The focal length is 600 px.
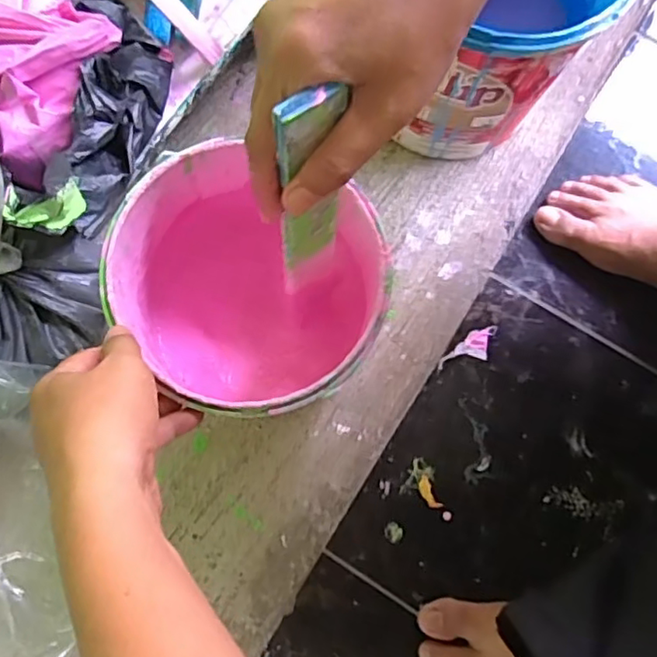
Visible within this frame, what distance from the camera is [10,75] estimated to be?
1.537ft

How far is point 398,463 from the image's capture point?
55.1 centimetres

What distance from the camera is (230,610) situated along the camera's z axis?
1.712ft

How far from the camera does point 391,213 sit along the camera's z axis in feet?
1.932

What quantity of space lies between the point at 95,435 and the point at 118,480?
2.4cm

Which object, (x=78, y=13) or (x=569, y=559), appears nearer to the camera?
(x=78, y=13)

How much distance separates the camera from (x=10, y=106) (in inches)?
19.19

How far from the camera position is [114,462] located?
249mm

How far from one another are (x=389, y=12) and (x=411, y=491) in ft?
1.372

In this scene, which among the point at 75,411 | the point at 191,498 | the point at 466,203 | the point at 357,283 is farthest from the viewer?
the point at 466,203

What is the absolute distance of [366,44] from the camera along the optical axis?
0.758ft

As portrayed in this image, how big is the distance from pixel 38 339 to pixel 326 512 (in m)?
0.289

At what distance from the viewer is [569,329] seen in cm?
58.5

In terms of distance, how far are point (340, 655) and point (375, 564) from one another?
8.2 centimetres

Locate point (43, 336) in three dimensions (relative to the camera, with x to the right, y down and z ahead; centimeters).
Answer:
(-23.3, 0.7, 46.2)

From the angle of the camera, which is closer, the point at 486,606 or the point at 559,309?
the point at 486,606

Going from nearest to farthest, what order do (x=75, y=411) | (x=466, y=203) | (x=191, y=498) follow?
(x=75, y=411), (x=191, y=498), (x=466, y=203)

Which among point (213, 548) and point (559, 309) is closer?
point (213, 548)

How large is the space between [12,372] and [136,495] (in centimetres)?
24.2

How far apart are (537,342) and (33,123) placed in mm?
492

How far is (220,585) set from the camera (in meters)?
0.522

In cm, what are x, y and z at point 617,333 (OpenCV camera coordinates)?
(26.3, 0.5, 58.7)

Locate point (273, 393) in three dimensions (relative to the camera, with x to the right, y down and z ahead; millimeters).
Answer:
(-47, 53, 486)
